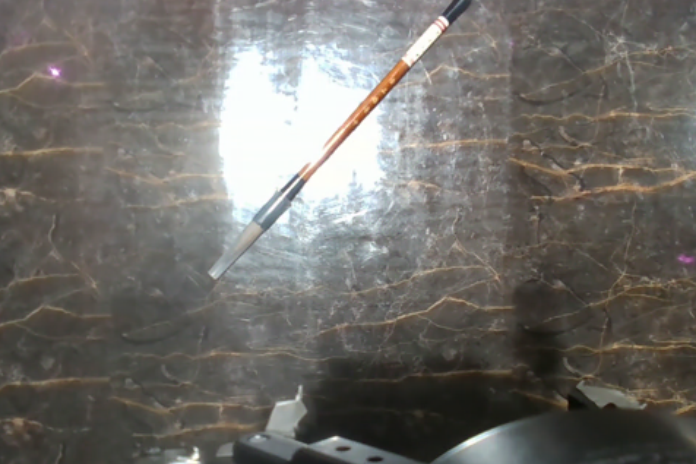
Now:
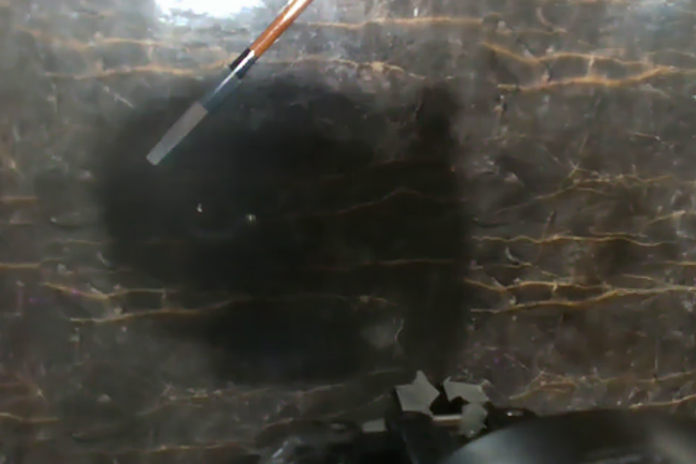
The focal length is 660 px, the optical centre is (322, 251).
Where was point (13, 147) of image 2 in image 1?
[95, 269]
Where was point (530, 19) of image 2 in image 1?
[553, 137]
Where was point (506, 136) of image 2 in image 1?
[546, 244]
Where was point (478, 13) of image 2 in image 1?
[503, 134]
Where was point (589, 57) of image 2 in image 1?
[618, 167]
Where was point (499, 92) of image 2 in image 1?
[533, 203]
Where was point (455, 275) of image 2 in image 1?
[512, 388]
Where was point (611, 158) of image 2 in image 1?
[660, 262]
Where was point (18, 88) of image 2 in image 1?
[103, 218]
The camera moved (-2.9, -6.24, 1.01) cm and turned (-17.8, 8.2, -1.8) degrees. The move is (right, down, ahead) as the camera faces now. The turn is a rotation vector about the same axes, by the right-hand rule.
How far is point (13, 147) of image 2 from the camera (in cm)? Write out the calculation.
Same point in image 1: (95, 269)
Lens distortion: small
Without the rotation = (95, 269) rotated by (17.8, -8.2, 1.8) degrees = (-28, 43)
Shift in y = 43 − 147 = -104 px
Pixels from centre = 43 − 251 = -208 px
Depth = (focal length × move down − pixels from centre × move ahead) ÷ shift = (660 × (-6.24) − (-208) × 1.01) ÷ (-104) = (-4118.4 − (-210.08)) ÷ (-104) = -3908.32 ÷ (-104) = 37.6 cm
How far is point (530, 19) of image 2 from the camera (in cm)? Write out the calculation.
Same point in image 1: (553, 137)
Lens distortion: small
Without the rotation = (553, 137) rotated by (17.8, -8.2, 1.8) degrees = (476, -77)
Shift in y = -77 − 19 = -96 px
Pixels from centre = -77 − 251 = -328 px
Depth = (focal length × move down − pixels from centre × move ahead) ÷ shift = (660 × (-6.24) − (-328) × 1.01) ÷ (-96) = (-4118.4 − (-331.28)) ÷ (-96) = -3787.12 ÷ (-96) = 39.4 cm
